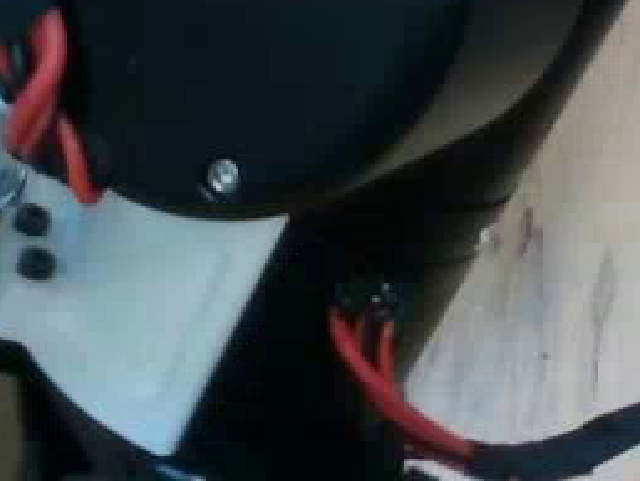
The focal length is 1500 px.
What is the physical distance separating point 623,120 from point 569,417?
0.280ft

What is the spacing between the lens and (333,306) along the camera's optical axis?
9.00 inches

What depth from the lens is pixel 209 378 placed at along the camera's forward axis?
0.227 meters

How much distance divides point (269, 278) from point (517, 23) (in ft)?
0.210

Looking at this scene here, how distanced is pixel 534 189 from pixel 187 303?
0.174 meters

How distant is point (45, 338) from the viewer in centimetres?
23.9

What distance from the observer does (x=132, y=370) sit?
0.759 ft

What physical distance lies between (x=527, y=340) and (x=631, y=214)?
46 millimetres

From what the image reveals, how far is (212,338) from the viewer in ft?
0.734

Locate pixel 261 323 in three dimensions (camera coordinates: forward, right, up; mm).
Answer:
(224, -8, -12)

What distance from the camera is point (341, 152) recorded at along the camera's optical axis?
168 mm

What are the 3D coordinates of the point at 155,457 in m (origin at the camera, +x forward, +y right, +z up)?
(0.233, -0.025, -0.033)

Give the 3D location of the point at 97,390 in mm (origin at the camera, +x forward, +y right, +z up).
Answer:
(235, -33, -23)

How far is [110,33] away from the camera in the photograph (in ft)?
0.586

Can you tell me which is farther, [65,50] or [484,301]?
[484,301]

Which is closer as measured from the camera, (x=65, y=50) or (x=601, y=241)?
(x=65, y=50)

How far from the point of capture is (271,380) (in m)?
0.232

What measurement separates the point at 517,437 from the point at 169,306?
0.149m

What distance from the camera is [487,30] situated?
0.166m

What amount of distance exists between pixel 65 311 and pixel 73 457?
0.124ft
